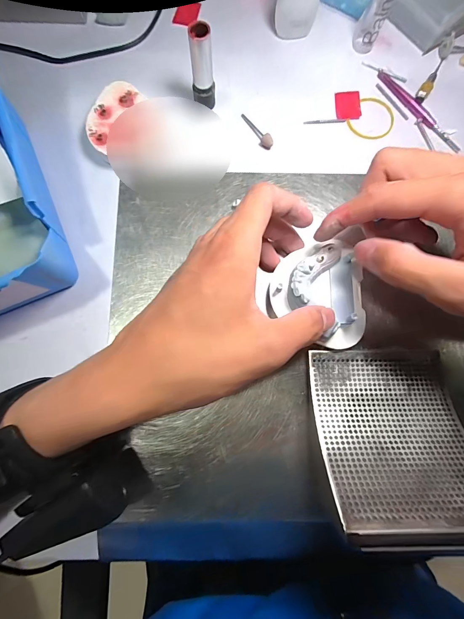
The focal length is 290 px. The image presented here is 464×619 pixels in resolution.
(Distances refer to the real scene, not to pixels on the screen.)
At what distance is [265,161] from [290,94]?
0.244ft

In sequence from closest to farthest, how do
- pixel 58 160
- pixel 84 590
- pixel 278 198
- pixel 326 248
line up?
pixel 278 198, pixel 326 248, pixel 58 160, pixel 84 590

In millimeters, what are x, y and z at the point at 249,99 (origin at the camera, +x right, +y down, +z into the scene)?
(16, -187, 259)

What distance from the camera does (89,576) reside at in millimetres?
346

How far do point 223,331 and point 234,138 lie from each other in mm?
194

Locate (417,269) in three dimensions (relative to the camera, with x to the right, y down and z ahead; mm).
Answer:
(96, -21, 151)

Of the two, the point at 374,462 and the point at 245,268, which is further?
the point at 374,462

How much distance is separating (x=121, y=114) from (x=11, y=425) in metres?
0.235

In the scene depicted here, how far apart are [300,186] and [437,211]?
0.120 metres

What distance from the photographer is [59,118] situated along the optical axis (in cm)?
25.0

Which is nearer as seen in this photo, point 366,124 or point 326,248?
point 326,248

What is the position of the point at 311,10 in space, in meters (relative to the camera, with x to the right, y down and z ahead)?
(0.069, -0.261, 0.253)

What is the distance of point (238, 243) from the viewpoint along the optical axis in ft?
0.488

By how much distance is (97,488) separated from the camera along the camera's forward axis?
0.162 metres

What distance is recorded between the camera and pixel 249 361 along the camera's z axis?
5.38 inches

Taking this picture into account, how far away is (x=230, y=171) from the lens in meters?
0.245

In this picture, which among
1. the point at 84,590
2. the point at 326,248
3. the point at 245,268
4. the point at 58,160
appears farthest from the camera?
the point at 84,590

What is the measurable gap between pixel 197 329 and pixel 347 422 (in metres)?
0.128

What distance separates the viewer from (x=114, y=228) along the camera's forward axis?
23.5 cm

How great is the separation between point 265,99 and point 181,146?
90mm

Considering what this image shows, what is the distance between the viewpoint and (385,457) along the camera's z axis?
181 millimetres

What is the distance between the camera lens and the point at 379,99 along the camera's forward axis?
258 millimetres

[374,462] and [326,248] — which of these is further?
[326,248]
